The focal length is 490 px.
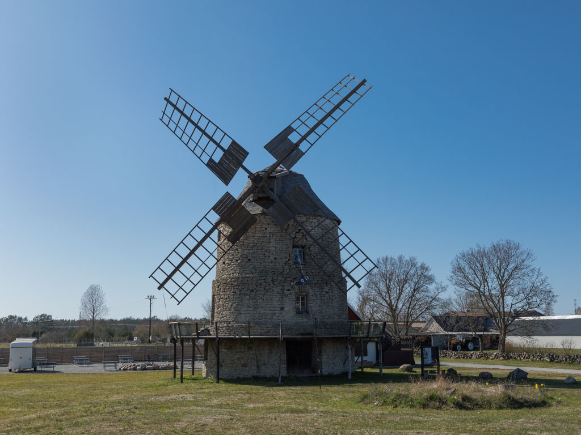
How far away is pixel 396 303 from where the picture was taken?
45661 mm

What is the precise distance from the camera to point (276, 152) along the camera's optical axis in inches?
867

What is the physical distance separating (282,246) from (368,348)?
529 inches

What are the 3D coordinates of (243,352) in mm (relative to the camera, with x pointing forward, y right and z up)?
(21973, -2104, -5986)

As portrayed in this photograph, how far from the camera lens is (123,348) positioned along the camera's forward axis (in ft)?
135

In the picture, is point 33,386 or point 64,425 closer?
point 64,425

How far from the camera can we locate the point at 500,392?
1289cm

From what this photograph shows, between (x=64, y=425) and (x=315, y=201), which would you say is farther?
(x=315, y=201)

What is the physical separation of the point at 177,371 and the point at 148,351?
13.0 meters

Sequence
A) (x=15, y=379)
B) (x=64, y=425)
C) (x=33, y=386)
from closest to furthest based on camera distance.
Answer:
(x=64, y=425), (x=33, y=386), (x=15, y=379)

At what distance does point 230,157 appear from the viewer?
22.3 meters

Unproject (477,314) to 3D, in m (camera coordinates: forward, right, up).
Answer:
(58.64, 22.26, -11.59)

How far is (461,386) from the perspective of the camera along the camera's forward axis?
13387 millimetres

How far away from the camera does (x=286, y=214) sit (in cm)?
2235

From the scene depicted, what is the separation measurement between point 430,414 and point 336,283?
1144cm

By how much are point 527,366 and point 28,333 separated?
76917 millimetres

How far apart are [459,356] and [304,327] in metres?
20.6

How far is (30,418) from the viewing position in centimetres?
1256

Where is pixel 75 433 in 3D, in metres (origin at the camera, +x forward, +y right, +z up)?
(10.27, -4.44, -4.48)

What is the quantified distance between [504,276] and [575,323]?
17477 mm

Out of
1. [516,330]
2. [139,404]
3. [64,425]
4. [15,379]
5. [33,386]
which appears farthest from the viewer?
[516,330]

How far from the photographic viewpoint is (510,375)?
19.8 meters

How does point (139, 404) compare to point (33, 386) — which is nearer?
point (139, 404)
